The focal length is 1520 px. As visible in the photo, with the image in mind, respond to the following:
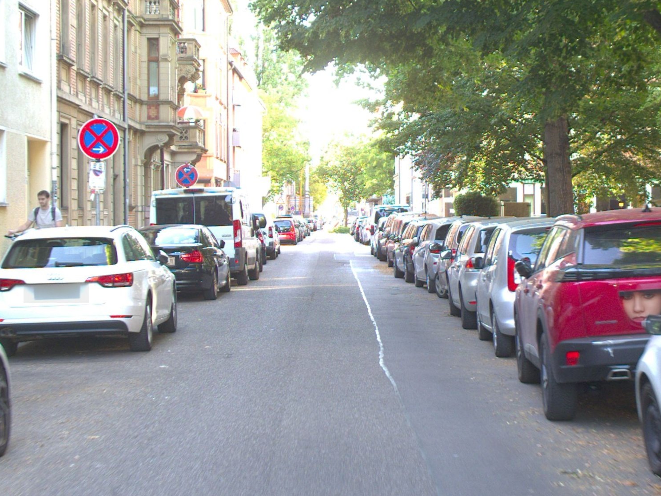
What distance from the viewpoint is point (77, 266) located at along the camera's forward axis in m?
16.5

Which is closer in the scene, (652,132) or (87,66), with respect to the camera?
(87,66)

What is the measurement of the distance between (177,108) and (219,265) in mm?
24872

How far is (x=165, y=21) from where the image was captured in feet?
169

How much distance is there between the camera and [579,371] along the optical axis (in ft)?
35.9

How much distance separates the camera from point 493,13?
93.4ft

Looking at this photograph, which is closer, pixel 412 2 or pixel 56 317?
pixel 56 317

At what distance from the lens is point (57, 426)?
11442 mm

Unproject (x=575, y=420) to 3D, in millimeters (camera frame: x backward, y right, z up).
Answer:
(-11268, 1819, -1267)

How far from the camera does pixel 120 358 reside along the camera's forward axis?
16565 mm

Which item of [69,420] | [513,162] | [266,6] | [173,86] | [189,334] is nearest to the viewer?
[69,420]

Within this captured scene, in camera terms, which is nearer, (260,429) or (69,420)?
(260,429)

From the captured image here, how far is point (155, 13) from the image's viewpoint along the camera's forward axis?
51.6m

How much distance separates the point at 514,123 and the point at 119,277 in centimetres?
3925

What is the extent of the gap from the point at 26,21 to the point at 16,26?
68cm

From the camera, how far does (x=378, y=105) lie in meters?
56.4

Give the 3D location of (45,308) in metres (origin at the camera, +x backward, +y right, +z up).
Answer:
(-16.46, -3.07, -0.65)

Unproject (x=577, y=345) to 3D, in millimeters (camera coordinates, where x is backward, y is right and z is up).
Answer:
(-10950, 1782, -695)

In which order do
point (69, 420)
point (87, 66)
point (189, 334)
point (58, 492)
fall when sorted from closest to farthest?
point (58, 492) → point (69, 420) → point (189, 334) → point (87, 66)

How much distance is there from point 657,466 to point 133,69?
38722 mm

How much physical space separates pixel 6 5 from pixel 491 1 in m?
10.1

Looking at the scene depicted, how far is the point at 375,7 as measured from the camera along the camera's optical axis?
2840 cm

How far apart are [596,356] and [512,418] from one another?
1.08 meters
